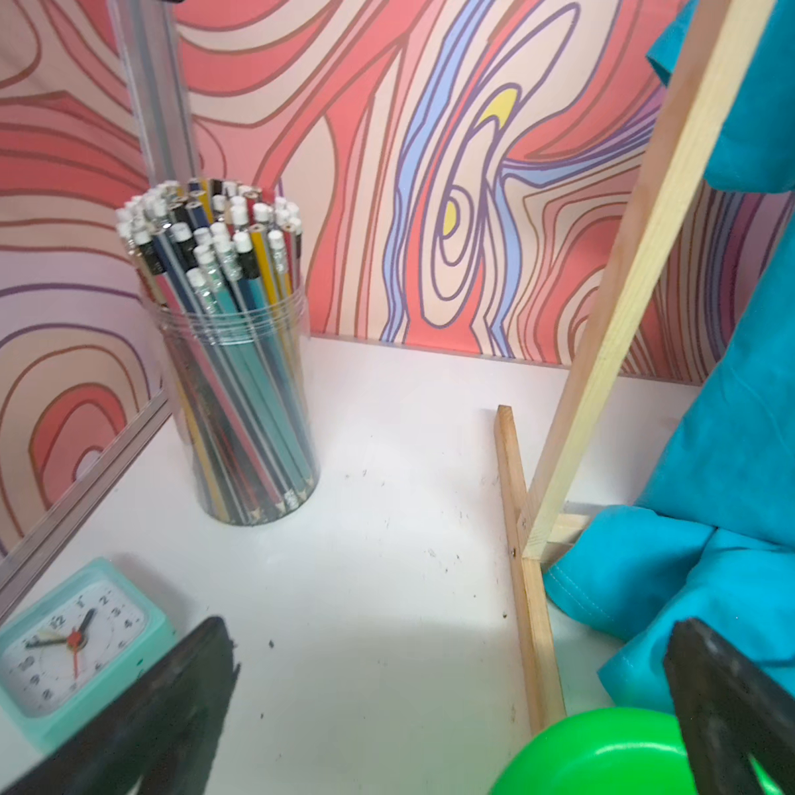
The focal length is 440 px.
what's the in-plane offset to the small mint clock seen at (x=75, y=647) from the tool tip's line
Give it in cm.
17.4 left; 10.7 down
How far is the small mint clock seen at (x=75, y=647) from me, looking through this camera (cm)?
20.8
